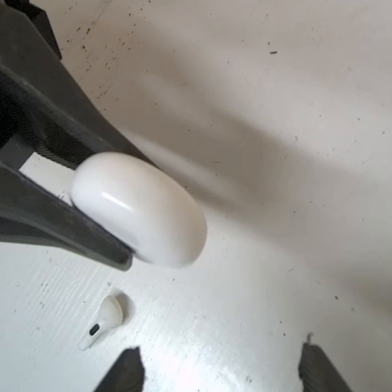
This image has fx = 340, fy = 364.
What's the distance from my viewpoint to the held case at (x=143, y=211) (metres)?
Its depth is about 0.099m.
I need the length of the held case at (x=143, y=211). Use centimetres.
I make the held case at (x=143, y=211) about 4.4cm.
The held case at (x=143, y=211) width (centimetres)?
Approximately 2.3cm.
